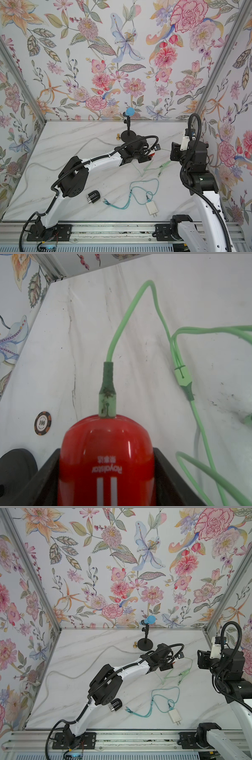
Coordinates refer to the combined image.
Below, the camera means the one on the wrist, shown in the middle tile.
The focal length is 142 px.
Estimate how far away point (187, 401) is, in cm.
17.5
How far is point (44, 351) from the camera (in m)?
0.333
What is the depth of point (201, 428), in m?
0.160
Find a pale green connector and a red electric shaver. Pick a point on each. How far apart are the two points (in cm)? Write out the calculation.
Pale green connector: at (106, 397), depth ≈ 7.9 cm
Red electric shaver: at (106, 446), depth ≈ 6.7 cm
Offset across the image ≈ 2.0 cm
Depth offset = 7.9 − 6.7 = 1.2 cm
Distance = √(offset across the image² + depth offset²) = √(2.0² + 1.2²) = 2.3 cm
